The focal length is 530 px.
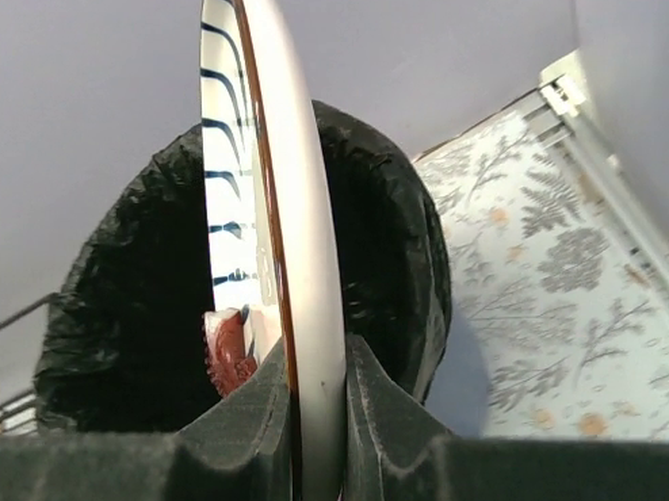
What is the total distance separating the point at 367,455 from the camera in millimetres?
68

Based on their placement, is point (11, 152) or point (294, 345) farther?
point (11, 152)

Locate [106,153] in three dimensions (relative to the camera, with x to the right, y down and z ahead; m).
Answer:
(-0.198, -0.084, 0.461)

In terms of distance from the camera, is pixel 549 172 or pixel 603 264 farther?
pixel 549 172

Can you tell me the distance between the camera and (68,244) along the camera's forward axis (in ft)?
1.745

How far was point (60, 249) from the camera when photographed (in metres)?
0.533

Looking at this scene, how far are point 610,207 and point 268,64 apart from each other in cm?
46.9

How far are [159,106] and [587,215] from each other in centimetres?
38.8

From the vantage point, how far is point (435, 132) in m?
0.578

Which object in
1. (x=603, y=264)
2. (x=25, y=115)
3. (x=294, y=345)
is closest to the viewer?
(x=294, y=345)

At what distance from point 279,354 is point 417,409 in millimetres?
41

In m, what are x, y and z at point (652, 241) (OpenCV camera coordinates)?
(0.281, -0.008, 0.472)

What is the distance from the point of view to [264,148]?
104 millimetres

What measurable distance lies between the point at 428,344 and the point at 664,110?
0.301 m

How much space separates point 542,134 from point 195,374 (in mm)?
411

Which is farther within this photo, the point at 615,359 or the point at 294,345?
the point at 615,359

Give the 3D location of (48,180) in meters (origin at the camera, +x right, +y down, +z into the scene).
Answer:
(-0.251, -0.061, 0.463)

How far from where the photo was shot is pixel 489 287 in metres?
0.500

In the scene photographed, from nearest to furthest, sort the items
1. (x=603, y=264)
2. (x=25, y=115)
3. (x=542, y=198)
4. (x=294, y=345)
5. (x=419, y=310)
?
(x=294, y=345)
(x=419, y=310)
(x=25, y=115)
(x=603, y=264)
(x=542, y=198)

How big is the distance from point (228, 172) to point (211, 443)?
0.215m

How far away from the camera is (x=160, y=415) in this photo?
1.180 ft

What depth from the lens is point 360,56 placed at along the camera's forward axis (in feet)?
1.537

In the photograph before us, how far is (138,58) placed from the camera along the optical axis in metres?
0.403
